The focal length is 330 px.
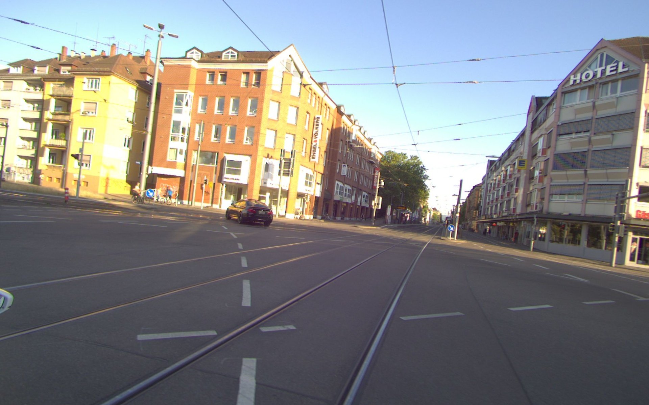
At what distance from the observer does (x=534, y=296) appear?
26.3 feet

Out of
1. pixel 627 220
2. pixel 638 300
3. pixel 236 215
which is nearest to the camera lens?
pixel 638 300

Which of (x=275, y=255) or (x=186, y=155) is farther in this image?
(x=186, y=155)

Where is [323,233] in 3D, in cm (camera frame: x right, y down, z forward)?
(-12, 126, 1999)

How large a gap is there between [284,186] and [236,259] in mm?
31852

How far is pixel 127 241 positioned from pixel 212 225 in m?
7.47

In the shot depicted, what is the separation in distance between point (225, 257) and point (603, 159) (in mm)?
35211

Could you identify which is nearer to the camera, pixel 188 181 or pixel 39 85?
pixel 188 181

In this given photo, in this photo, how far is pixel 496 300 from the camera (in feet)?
23.5

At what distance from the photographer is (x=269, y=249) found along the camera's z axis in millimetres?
10551

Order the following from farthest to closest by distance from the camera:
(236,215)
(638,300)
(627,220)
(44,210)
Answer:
(627,220)
(236,215)
(44,210)
(638,300)

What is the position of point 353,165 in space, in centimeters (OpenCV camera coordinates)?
(532, -854, 6430)

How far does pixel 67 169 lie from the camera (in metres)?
44.0

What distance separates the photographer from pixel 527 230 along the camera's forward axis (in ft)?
143

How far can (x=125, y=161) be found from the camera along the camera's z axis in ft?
151

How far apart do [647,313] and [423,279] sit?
16.3 feet

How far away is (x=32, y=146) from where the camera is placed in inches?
2001

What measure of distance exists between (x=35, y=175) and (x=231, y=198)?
30576 mm

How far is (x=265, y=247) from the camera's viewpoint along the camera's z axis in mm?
11028

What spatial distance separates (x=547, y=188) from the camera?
33.8 metres

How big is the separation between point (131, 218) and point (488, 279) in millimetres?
13946

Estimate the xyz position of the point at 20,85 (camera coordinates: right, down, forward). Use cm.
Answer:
(-4573, -1819, 5001)

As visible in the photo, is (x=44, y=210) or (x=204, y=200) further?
(x=204, y=200)
